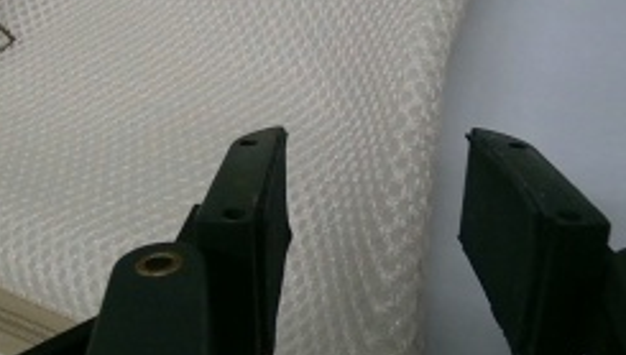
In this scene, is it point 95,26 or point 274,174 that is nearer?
point 274,174

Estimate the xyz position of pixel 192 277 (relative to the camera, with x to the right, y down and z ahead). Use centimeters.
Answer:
(-1.4, 1.2, 6.8)

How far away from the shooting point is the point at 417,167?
0.399 ft

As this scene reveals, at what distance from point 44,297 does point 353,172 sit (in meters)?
0.082

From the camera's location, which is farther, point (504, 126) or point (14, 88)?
point (14, 88)

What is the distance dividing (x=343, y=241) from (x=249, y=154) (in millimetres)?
38

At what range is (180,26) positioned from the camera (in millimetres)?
197

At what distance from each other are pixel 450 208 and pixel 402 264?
4.3cm

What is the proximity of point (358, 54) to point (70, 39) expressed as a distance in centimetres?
11.2

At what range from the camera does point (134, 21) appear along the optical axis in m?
0.203

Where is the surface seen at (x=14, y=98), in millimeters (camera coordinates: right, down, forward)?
(-107, -28, 200)

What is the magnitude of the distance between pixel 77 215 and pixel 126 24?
0.263 ft

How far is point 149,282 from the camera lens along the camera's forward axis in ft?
0.223

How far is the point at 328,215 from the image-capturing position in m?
0.133

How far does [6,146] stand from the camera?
0.610 ft

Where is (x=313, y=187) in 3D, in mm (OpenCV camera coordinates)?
(0, 3, 144)

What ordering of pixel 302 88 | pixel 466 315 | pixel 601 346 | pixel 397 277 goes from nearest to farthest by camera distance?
pixel 601 346
pixel 397 277
pixel 466 315
pixel 302 88

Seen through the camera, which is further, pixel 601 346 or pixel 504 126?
pixel 504 126

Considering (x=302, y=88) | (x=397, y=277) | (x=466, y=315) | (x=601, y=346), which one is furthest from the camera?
(x=302, y=88)

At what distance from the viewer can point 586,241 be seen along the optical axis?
0.071 meters

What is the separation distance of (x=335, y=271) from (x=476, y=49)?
0.094m

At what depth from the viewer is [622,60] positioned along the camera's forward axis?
0.160 metres

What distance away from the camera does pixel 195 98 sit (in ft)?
0.595
